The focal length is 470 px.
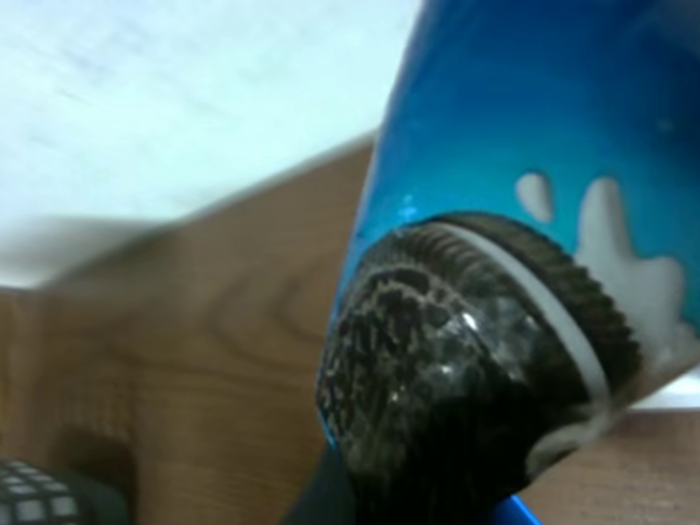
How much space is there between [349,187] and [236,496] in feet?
0.746

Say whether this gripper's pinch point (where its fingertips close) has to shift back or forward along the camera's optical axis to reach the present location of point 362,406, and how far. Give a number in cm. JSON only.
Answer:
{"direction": "back", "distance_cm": 2.6}

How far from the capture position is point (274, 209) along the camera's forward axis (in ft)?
1.181

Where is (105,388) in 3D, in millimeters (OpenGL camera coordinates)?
(-247, -129, -503)

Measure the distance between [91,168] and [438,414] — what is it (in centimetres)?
35.3

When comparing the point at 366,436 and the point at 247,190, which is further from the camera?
the point at 247,190

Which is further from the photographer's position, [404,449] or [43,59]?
[43,59]

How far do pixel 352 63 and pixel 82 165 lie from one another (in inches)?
8.54

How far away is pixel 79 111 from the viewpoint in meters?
0.272

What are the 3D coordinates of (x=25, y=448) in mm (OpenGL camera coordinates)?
(-404, -233, -625)

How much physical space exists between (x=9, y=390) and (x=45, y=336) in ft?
0.438

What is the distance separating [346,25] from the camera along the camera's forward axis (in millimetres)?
204

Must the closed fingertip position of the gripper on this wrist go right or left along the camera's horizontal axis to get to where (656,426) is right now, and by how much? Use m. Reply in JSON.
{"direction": "right", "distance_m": 0.112}

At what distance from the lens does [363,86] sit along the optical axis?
0.248 m

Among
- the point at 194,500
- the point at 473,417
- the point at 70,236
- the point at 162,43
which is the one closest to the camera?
the point at 473,417

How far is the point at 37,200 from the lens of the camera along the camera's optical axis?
0.406m

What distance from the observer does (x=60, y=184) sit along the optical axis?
37.1 cm

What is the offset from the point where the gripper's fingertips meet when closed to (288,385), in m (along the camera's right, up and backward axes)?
(-0.048, -0.047, -0.224)

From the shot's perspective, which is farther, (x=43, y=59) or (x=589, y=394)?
(x=43, y=59)

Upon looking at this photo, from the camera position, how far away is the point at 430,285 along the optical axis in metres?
0.067

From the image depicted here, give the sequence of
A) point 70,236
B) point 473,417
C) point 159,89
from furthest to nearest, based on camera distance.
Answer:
point 70,236 → point 159,89 → point 473,417

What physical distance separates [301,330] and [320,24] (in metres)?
0.188

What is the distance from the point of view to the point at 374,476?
60 millimetres

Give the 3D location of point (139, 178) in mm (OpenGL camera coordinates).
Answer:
(-154, 62, -363)

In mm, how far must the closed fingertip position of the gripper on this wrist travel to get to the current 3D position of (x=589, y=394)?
45

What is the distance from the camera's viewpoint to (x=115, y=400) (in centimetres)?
48.3

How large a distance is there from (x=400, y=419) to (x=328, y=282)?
246 mm
